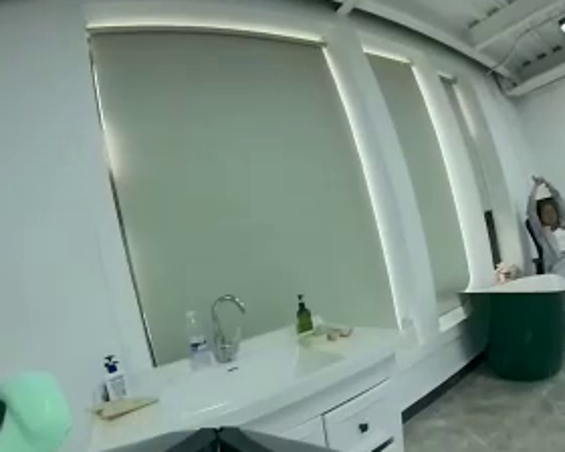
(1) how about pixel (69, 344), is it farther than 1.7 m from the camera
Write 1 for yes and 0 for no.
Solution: 0
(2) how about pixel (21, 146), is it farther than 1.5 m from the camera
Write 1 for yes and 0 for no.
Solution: 0
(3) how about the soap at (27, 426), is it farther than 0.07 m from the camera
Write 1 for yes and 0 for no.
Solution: 1
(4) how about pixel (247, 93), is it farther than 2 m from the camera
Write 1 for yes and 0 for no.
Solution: 0
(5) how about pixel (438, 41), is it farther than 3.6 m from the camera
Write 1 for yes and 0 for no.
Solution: 0
